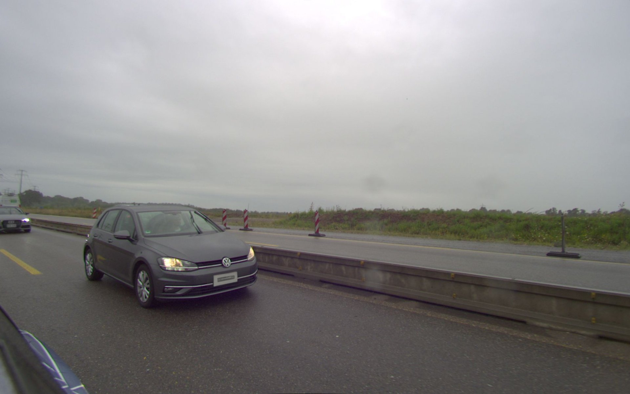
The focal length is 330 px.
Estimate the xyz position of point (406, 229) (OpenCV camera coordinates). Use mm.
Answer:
(6185, 2118, 21030)

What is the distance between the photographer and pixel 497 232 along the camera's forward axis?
17.8 m

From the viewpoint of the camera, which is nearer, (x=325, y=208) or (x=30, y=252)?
(x=30, y=252)

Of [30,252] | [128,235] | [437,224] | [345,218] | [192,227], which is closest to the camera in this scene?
[128,235]

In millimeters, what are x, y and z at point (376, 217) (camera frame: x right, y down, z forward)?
(4898, 1517, 23997)

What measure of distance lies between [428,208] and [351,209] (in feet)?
19.8

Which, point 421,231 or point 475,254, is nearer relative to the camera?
point 475,254

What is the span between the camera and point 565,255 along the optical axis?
9616mm

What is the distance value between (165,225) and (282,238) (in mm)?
8032

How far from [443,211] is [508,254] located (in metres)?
12.1

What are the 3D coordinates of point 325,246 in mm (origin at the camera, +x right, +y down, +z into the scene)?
(555, 1769, 11900)

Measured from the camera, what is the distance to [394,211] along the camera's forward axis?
2457 centimetres

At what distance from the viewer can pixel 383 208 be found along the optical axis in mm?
24964

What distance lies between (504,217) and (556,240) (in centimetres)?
372

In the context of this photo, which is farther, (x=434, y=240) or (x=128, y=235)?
(x=434, y=240)

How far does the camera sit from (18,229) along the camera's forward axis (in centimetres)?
1800

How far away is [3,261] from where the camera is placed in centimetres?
870

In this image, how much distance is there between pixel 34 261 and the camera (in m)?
8.73

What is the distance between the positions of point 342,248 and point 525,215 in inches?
533

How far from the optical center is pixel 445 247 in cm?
1189

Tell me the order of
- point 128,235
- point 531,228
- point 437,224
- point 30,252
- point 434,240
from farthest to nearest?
point 437,224 > point 531,228 > point 434,240 > point 30,252 > point 128,235

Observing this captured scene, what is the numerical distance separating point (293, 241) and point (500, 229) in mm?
11825

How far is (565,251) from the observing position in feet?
35.9
